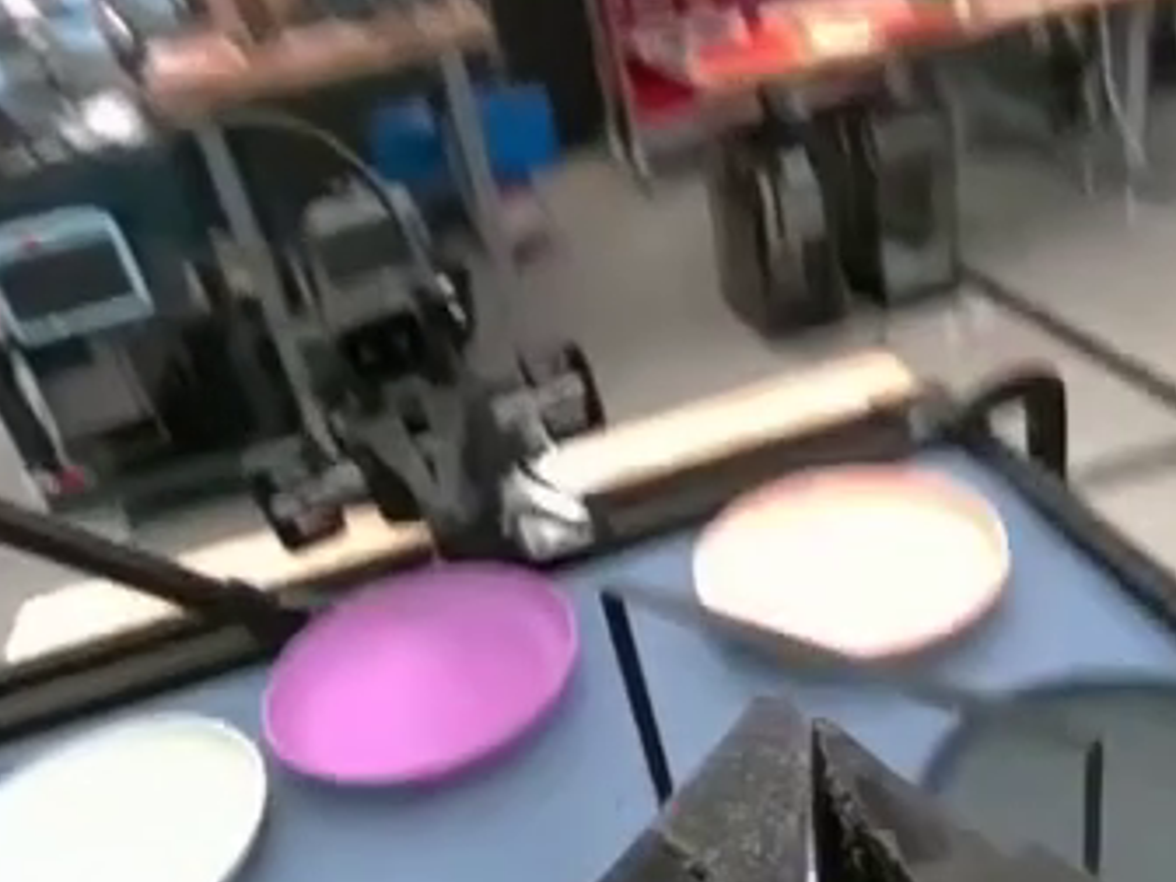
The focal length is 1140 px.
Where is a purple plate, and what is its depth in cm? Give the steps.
Position in the image: (418, 677)
Opposite edges: (268, 728), (577, 625)
Size in the image = √((577 - 268)² + (728 - 625)²) = 326 px
True size ≈ 19.0 cm
Depth = focal length · true size / size in the image = 1140 · 19.0 / 326 = 66.4 cm
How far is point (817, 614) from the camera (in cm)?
68.4
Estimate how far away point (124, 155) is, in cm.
246.4
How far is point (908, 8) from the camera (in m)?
3.178
